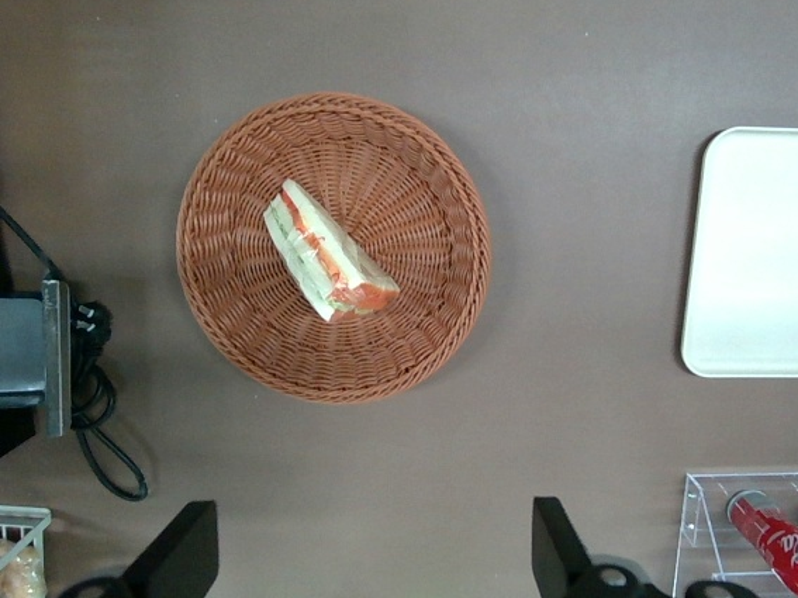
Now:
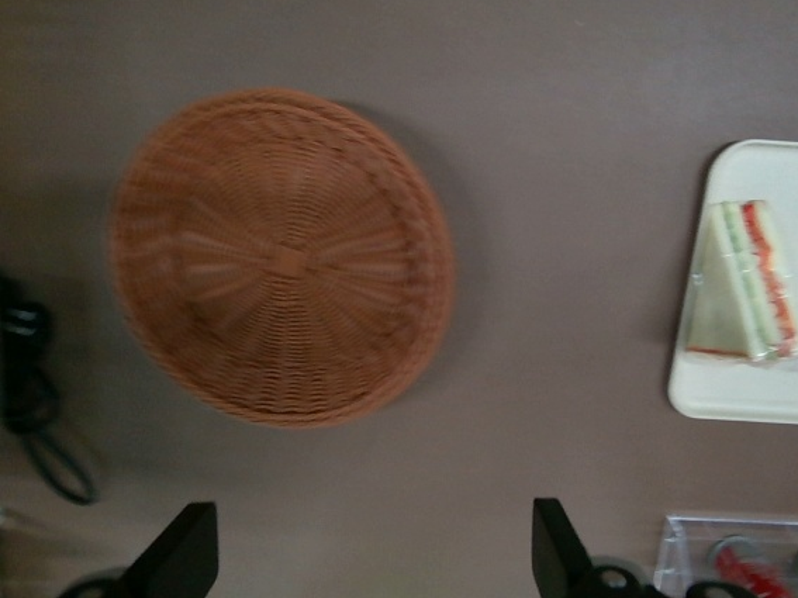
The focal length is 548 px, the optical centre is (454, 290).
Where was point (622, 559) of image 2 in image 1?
[649, 519]
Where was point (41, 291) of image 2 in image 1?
[101, 291]
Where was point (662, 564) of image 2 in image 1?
[684, 522]
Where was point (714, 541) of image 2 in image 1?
[729, 495]
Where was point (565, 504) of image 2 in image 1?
[594, 469]
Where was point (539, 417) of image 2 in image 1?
[567, 386]
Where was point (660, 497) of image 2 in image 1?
[679, 456]
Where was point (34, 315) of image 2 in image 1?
[99, 312]
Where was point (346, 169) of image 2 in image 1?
[390, 164]
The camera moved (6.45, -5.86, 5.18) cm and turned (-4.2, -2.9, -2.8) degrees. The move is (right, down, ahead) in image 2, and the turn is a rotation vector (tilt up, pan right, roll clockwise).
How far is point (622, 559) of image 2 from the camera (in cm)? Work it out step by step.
Match in image 1: (649, 519)
Lens distortion: small
Corrected for the turn = (649, 519) rotated by (4.2, 2.9, 2.8) degrees = (664, 487)
Parallax in y = 487 − 559 = -72 px
Pixels from centre = 487 − 290 = 197 px
Depth = (focal length × move down − pixels from centre × move ahead) / parallax = (548 × (-5.86) − 197 × 5.18) / (-72) = (-3211.28 − 1020.46) / (-72) = -4231.74 / (-72) = 58.8 cm
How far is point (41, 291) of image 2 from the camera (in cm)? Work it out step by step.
Match in image 1: (101, 291)
Lens distortion: small
Corrected for the turn = (101, 291) rotated by (4.2, 2.9, 2.8) degrees = (139, 235)
Parallax in x = 139 − 41 = 98 px
Pixels from centre = 139 − 454 = -315 px
Depth = (focal length × move right − pixels from centre × move ahead) / parallax = (548 × 6.45 − (-315) × 5.18) / 98 = (3534.6 − (-1631.7)) / 98 = 5166.3 / 98 = 52.7 cm
